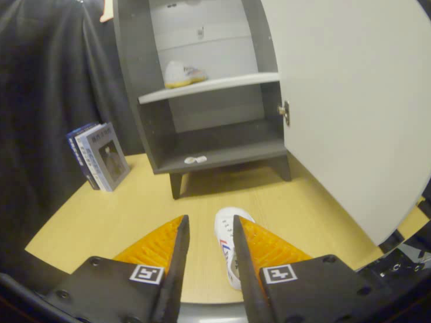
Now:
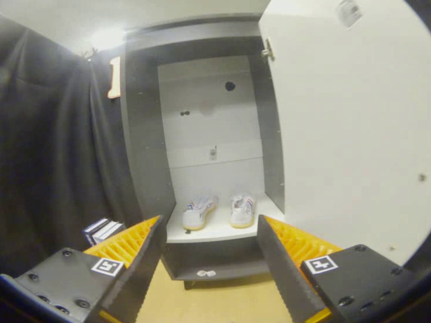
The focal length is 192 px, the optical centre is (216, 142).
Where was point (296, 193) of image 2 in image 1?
[281, 34]
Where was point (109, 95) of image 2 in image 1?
[101, 19]
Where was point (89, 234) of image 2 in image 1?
[72, 137]
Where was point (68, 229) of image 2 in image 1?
[58, 146]
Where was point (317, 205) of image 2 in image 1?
[300, 23]
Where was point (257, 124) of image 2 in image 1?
[242, 12]
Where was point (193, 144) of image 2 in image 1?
[180, 32]
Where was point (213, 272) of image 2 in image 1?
[203, 158]
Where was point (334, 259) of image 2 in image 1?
on the gripper
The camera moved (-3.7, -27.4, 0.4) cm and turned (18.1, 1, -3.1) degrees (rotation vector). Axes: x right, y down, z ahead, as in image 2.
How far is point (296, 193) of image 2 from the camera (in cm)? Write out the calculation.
Same point in image 1: (281, 34)
Lens distortion: too large to triangulate
Depth ≈ 39.3 cm
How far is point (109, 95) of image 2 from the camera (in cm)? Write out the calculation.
Same point in image 1: (101, 19)
Lens distortion: too large to triangulate
Depth ≈ 84.9 cm
